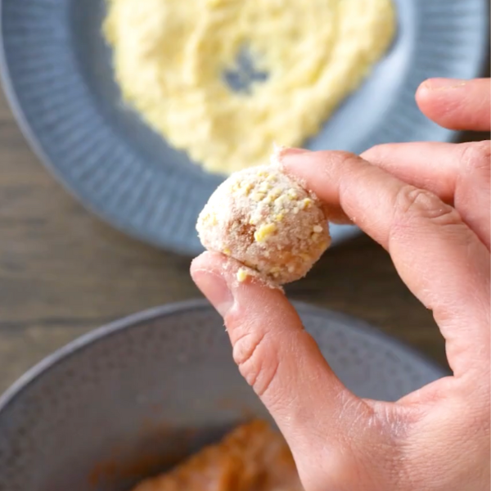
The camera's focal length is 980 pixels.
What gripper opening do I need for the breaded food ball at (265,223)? approximately 3.0cm
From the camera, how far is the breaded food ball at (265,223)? approximately 23.1cm
